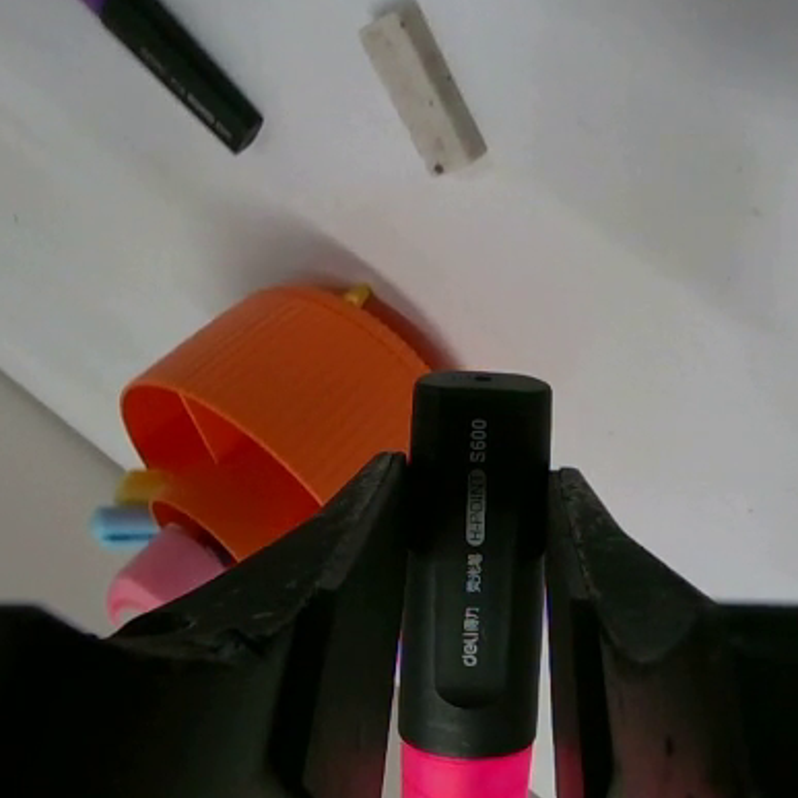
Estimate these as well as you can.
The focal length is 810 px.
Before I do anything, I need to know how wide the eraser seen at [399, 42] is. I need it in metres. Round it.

0.02 metres

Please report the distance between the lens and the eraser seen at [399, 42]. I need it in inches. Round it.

10 inches

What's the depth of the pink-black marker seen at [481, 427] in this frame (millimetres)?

140 millimetres

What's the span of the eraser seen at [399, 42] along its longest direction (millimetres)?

53 millimetres

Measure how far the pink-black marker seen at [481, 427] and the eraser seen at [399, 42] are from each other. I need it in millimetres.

169 millimetres

